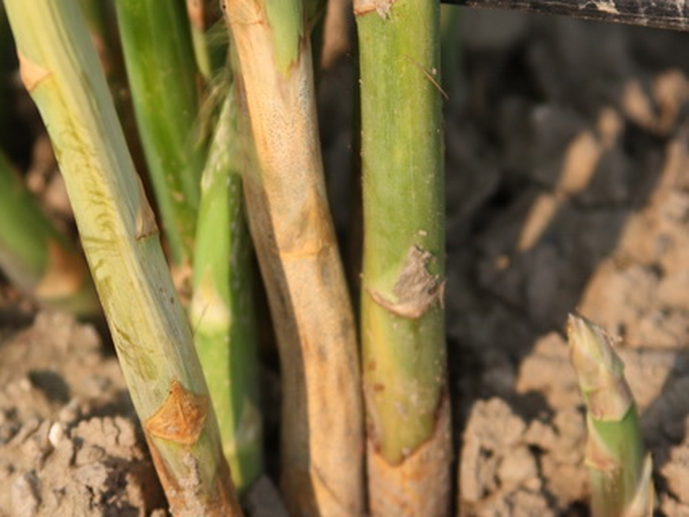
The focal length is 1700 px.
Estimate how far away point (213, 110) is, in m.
0.271
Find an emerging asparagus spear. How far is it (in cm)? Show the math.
Location: (226, 306)
Edges: (226, 99), (242, 490)
Apparent size = sqrt((242 - 226)**2 + (490 - 99)**2) = 391 px
Real size ~ 6.3 cm
Distance = focal length * real size / apparent size = 1700 * 6.3 / 391 = 27.4 cm
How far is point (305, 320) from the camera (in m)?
0.272
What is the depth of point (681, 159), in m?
0.338
